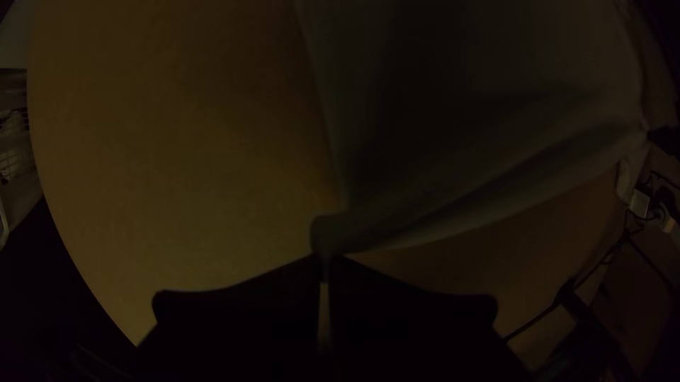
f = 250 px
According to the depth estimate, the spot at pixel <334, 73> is 11.8 centimetres from the camera.
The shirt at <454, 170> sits 12.9 centimetres from the camera.
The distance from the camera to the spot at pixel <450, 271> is 16.5 centimetres.
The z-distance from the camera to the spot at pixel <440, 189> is 13.3 centimetres.
